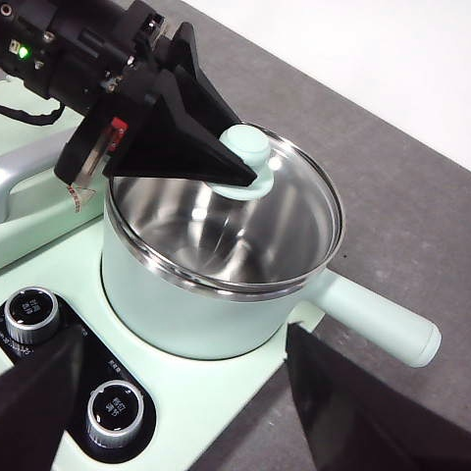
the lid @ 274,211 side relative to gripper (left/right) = Right.
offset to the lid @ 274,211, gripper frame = 67 mm right, 31 mm down, 209 mm forward.
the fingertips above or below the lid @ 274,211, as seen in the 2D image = Below.
